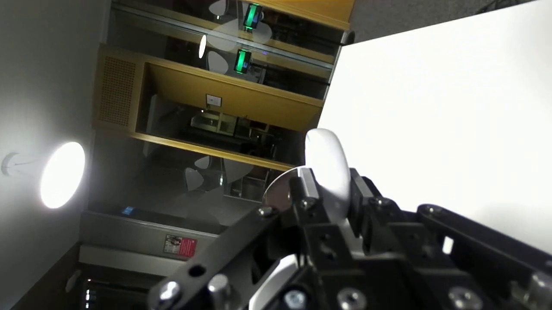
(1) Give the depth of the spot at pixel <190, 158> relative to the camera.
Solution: About 4.95 m
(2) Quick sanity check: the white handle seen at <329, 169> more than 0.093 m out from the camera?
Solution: Yep
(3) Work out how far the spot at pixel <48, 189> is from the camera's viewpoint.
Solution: About 2.41 m
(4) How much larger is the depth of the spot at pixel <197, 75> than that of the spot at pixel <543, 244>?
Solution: About 3.49 m
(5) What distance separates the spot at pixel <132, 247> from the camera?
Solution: About 4.26 m
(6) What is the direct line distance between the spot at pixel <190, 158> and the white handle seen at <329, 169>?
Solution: About 4.99 m
